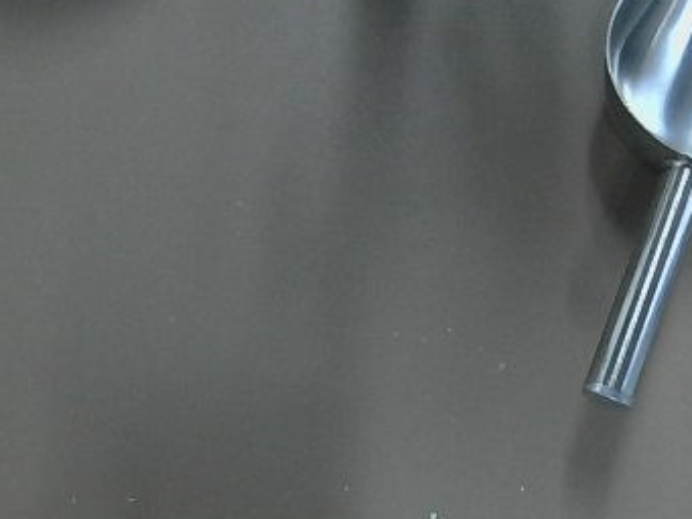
Depth comparison between pixel [390, 104] and pixel [666, 280]: which is farther? Answer in JSON.
Answer:
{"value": "pixel [390, 104]"}
